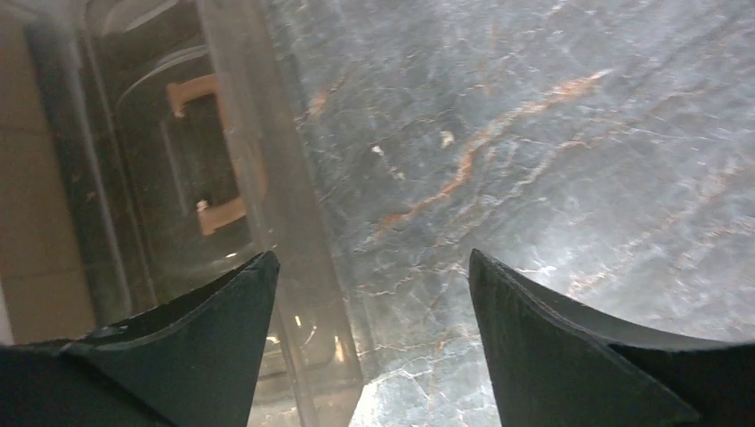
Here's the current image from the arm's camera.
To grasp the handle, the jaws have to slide left.
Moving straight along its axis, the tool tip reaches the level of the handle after eleven centimetres.
